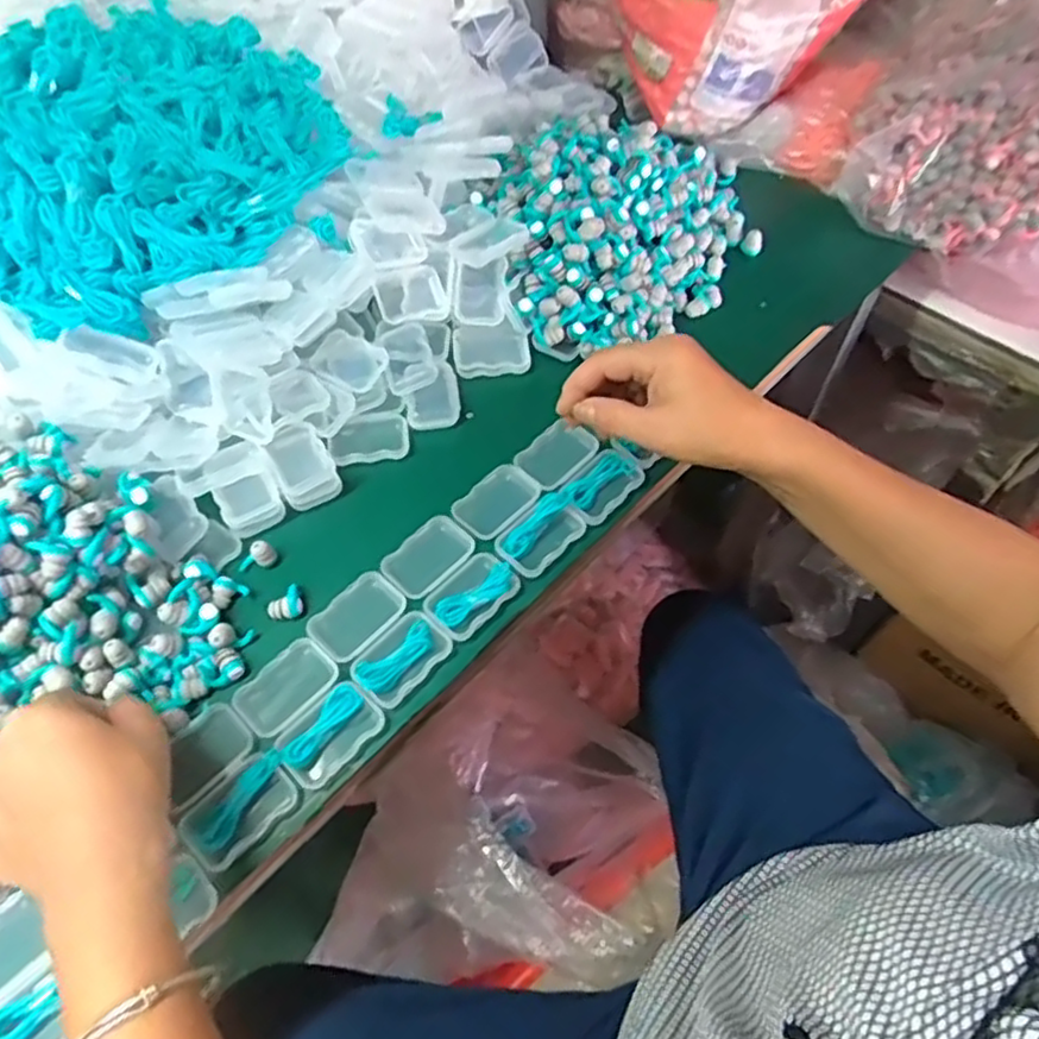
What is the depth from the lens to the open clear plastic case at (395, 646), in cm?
44.5
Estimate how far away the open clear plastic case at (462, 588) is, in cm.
46.5
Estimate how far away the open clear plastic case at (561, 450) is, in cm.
50.9
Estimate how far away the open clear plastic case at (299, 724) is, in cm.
42.5
